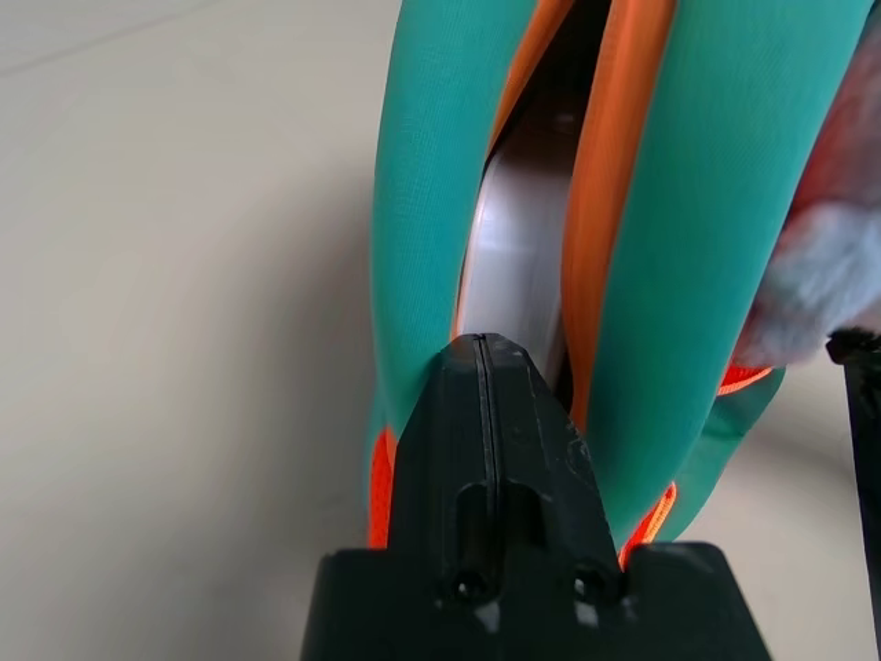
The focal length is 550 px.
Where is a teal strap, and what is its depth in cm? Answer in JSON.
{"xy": [750, 72], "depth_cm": 8.2}
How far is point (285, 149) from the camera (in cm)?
35.6
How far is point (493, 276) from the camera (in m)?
0.124
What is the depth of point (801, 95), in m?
0.082
